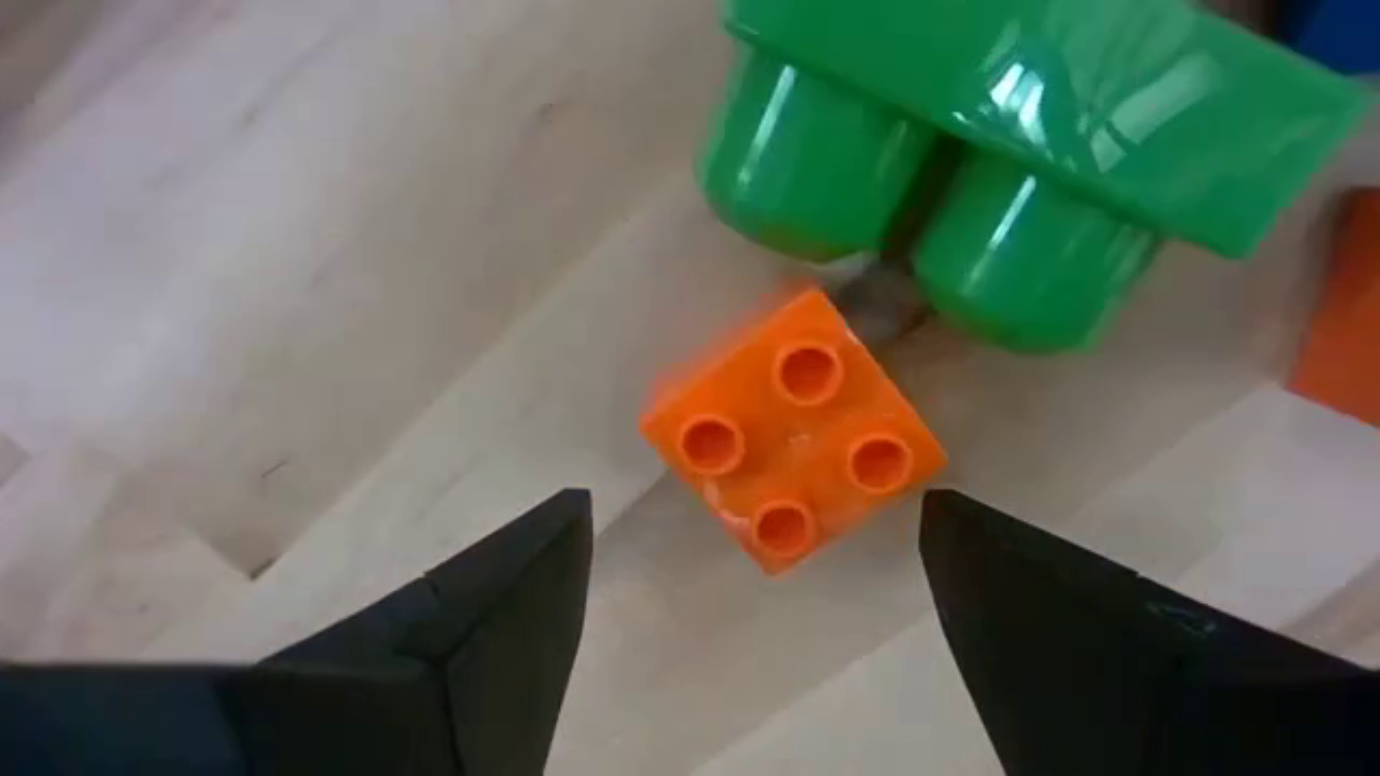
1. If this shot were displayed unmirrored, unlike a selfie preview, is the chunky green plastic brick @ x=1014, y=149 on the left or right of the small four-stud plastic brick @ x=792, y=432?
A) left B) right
B) right
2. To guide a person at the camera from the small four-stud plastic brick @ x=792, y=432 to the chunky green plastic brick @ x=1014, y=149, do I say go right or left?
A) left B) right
B) right
